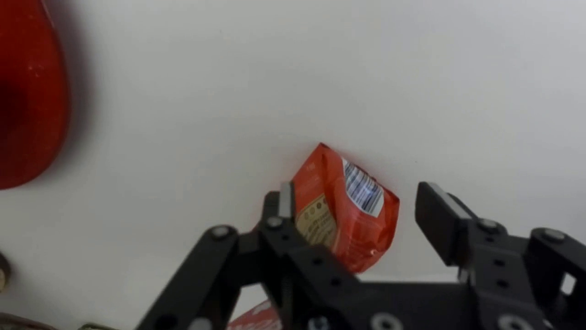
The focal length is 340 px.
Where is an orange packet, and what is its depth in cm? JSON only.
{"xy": [361, 229], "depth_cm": 19.5}
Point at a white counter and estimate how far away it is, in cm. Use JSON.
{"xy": [182, 138], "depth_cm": 25.0}
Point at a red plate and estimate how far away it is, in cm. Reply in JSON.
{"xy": [27, 101], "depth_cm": 24.2}
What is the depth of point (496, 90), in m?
0.199
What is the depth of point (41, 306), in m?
0.405
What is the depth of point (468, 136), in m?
0.216
